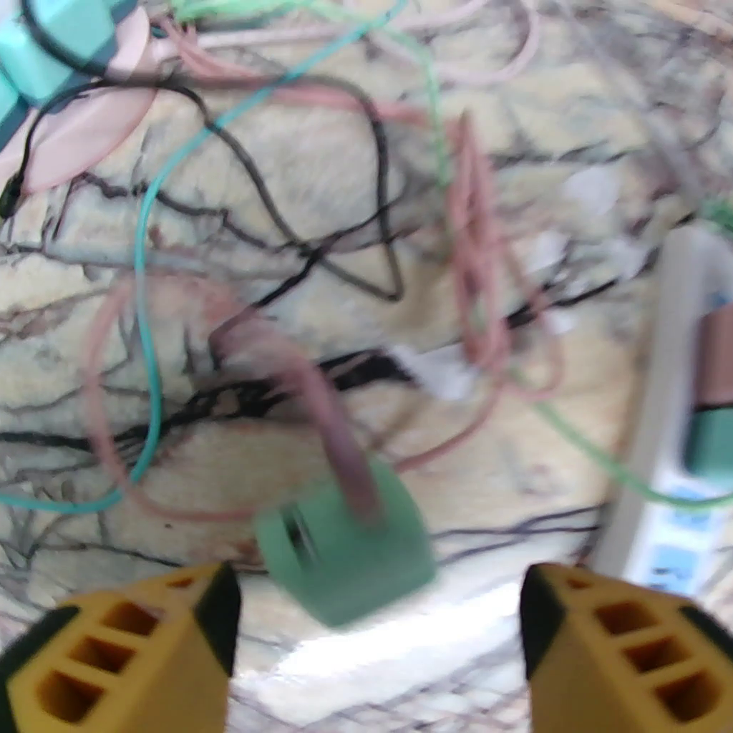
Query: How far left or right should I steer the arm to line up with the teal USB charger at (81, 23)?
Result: Estimate: 9 centimeters to the left.
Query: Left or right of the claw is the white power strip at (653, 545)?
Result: For the white power strip at (653, 545), it's right.
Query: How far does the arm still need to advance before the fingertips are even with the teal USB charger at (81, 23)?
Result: Roughly 9 centimeters.
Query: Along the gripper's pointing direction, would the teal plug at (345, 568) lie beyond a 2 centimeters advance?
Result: no
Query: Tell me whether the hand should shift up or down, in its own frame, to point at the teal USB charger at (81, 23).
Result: Move up.
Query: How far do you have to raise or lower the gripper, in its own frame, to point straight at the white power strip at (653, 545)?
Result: Move the gripper 5 centimeters down.
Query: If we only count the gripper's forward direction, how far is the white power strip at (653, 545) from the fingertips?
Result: 3 centimeters from the fingertips.
